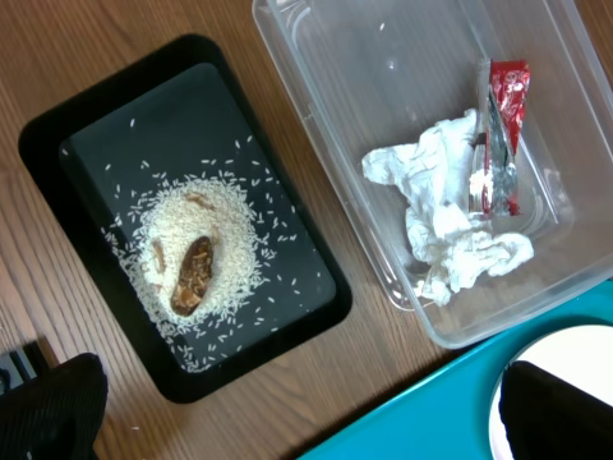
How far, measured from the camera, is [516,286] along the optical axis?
39.0 cm

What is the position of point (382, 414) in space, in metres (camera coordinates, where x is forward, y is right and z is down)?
(0.397, 0.073, 0.178)

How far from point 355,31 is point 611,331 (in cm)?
36.8

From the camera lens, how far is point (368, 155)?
1.178 ft

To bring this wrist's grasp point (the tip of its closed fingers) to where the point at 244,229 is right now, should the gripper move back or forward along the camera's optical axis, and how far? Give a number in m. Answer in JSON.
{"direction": "forward", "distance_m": 0.284}

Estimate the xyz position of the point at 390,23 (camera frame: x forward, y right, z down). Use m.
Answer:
(0.374, 0.076, -0.186)

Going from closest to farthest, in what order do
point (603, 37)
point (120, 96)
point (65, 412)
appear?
1. point (65, 412)
2. point (120, 96)
3. point (603, 37)

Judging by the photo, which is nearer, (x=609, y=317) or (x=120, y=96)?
(x=120, y=96)

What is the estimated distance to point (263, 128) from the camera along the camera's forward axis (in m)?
0.375

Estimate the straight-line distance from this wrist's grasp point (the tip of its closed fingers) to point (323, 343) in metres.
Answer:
0.308

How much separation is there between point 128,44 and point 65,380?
0.362m

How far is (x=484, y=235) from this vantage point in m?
0.332

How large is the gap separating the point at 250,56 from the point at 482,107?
0.668 ft

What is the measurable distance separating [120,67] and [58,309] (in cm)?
22.8

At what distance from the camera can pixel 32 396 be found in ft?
0.233

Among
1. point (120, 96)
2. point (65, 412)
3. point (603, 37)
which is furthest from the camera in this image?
point (603, 37)

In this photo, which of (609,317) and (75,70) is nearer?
(75,70)

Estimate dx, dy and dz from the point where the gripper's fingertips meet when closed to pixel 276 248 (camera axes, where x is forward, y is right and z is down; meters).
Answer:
(0.288, -0.026, -0.017)

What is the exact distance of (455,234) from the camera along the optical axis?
0.339 m

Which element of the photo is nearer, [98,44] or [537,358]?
[98,44]

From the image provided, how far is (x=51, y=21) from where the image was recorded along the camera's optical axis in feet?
1.186

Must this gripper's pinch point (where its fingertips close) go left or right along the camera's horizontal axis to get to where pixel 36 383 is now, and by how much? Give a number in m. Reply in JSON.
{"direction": "left", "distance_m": 0.048}

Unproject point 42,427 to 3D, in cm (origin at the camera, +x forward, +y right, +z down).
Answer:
(7.3, -4.7, 3.5)

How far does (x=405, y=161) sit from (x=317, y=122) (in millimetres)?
81

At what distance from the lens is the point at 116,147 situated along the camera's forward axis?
1.212 ft

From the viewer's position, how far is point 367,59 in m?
0.375

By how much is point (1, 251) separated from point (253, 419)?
11.01 inches
